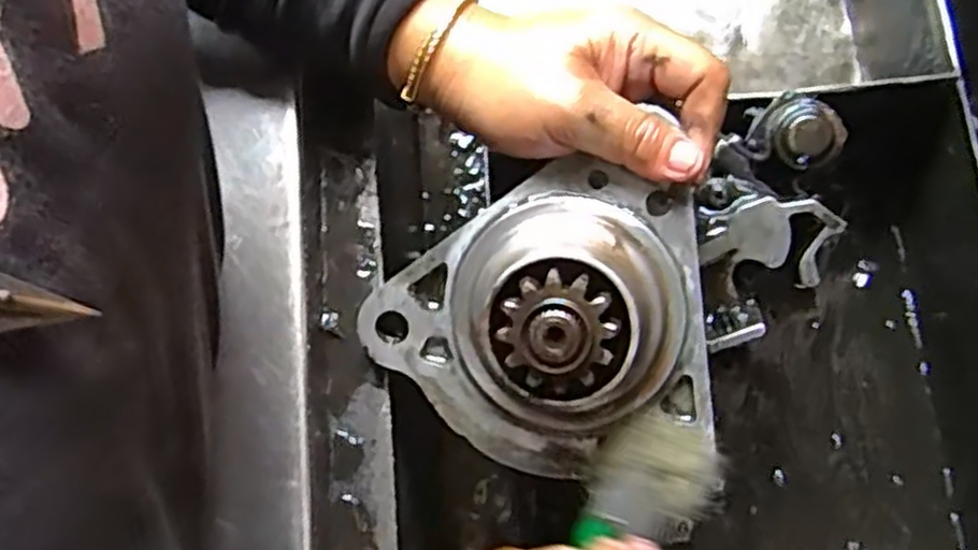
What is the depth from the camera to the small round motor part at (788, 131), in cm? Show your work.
Opposite edges: (742, 139), (846, 139)
Actual size parallel to the image plane ≈ 4.7 cm
Apparent size = 846 - 742 = 104 px
Focal length ≈ 830 px
Depth = focal length · actual size / apparent size = 830 · 4.7 / 104 = 37.5 cm
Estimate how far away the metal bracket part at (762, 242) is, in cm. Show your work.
Opposite edges: (699, 208), (829, 238)
Actual size parallel to the image plane ≈ 5.8 cm
Apparent size = √((829 - 699)² + (238 - 208)²) = 133 px
Depth = focal length · actual size / apparent size = 830 · 5.8 / 133 = 36.2 cm
